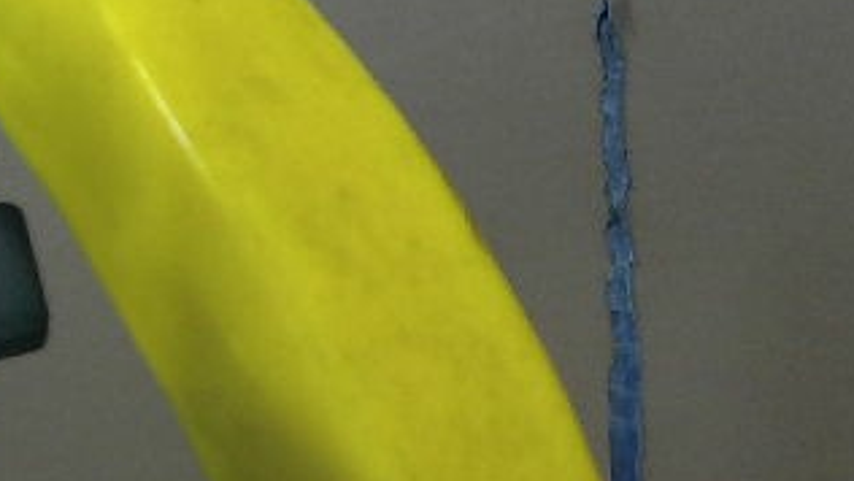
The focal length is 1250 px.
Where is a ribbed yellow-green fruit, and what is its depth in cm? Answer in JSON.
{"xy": [331, 325], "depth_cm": 12.0}
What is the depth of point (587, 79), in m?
0.369
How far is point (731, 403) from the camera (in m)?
0.342
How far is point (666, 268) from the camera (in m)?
0.353
